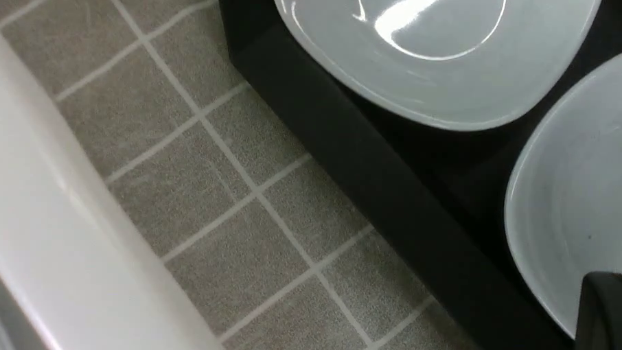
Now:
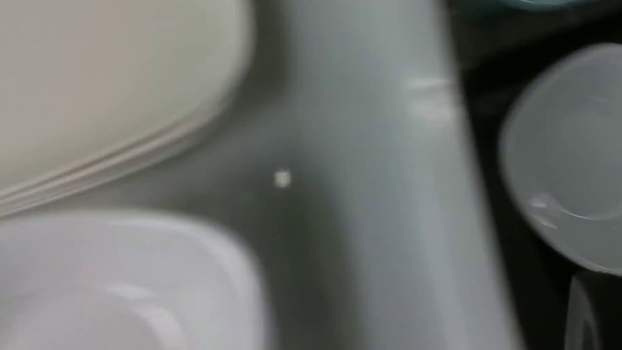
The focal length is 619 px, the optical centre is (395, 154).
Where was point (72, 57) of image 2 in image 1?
out of view
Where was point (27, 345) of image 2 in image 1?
out of view
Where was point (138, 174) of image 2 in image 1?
out of view
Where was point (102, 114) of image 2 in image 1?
out of view
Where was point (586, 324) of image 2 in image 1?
on the gripper
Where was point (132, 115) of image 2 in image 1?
out of view
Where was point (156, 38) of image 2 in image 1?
out of view
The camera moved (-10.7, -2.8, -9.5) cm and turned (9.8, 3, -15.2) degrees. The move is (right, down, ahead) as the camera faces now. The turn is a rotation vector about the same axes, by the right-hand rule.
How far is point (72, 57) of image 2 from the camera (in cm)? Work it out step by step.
In image 1: out of view, so can't triangulate
Depth ≈ 28.7 cm
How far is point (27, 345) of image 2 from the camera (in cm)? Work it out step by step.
In image 1: out of view, so can't triangulate
Depth ≈ 21.5 cm
